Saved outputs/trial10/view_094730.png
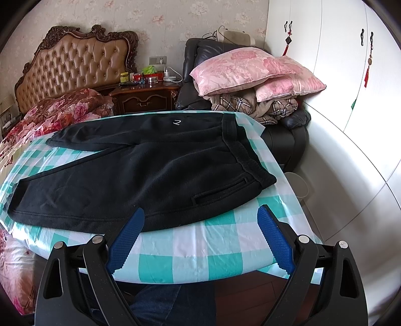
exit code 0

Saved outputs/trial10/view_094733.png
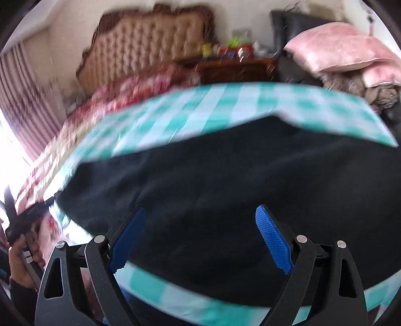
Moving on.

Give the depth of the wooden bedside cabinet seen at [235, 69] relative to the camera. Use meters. Approx. 0.889 m
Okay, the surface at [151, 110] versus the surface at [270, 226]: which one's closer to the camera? The surface at [270, 226]
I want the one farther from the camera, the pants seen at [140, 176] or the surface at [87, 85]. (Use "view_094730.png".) The surface at [87, 85]
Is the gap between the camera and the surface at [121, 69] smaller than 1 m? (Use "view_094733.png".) No
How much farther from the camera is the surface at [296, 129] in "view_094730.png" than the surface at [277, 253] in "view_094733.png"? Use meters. 0.784 m
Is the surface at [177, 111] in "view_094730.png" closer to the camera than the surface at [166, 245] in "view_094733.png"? No
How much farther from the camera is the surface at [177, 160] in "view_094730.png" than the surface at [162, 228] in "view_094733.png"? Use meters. 0.144 m
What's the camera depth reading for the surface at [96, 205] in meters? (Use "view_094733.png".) Approx. 0.267 m
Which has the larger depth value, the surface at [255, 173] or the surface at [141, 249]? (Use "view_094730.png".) The surface at [255, 173]
